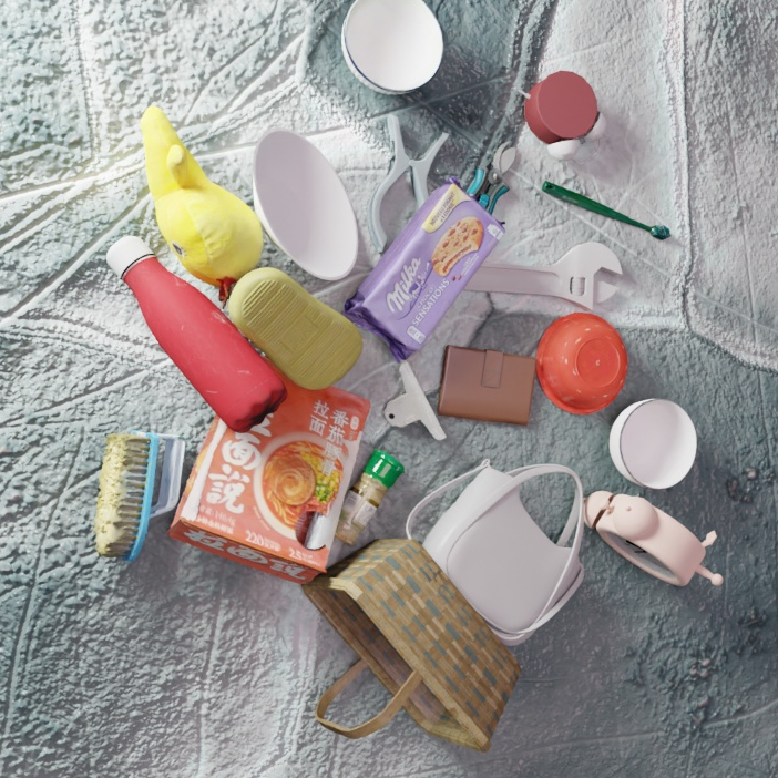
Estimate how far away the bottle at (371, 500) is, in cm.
116.6
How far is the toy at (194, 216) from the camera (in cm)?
105.1
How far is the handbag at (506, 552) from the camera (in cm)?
121.3
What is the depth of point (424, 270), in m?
1.139
